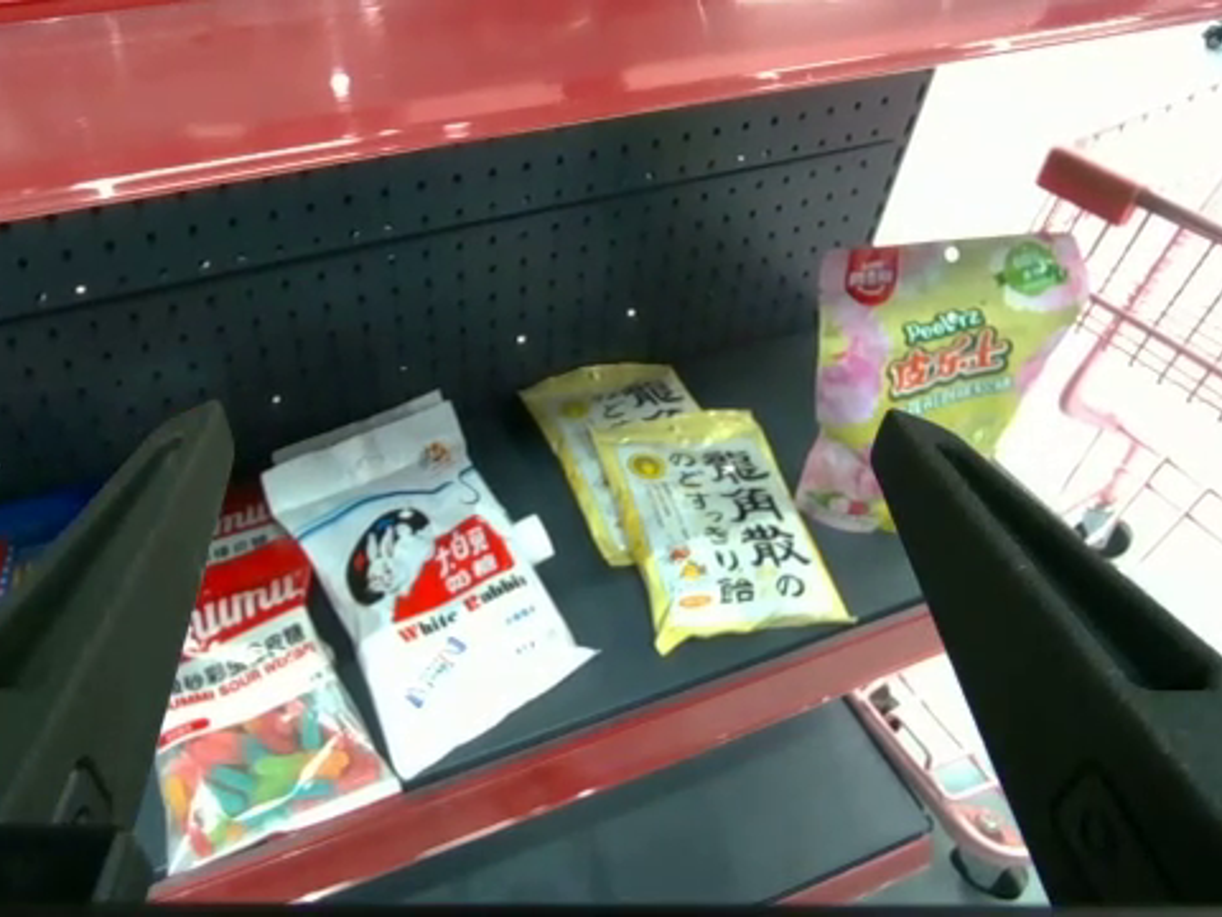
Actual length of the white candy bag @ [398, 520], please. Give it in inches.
8.3
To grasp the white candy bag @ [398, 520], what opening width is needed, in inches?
4.7
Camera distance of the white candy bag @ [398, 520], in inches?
21.3
